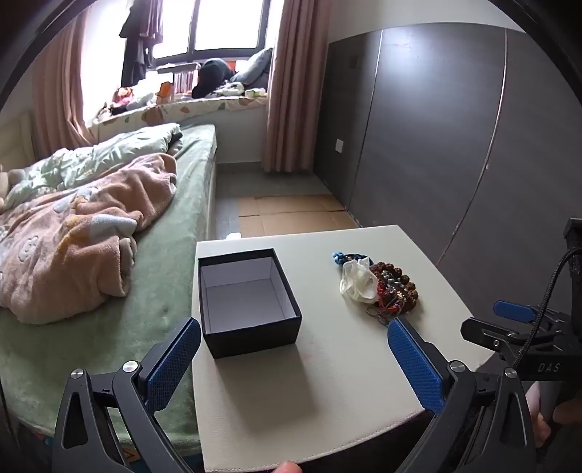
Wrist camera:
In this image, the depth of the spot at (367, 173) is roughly 114.1 centimetres.
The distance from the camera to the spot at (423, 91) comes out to 62.0 centimetres.
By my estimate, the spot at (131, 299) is 27.3 centimetres from the camera.
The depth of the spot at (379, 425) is 18.1 centimetres.
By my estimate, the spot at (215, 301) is 29.5 centimetres from the camera.
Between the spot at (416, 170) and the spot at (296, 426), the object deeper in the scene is the spot at (416, 170).
